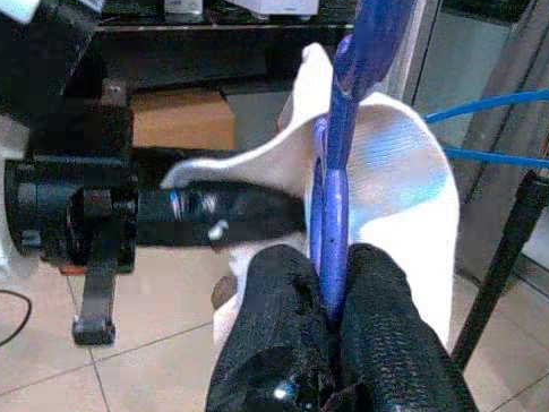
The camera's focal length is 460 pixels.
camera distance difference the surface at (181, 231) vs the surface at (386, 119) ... 0.045 m
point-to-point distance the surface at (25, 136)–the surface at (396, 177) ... 0.113 m
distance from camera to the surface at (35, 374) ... 0.937 m
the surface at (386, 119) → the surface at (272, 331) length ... 0.068 m
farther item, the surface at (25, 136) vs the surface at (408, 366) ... The surface at (25, 136)
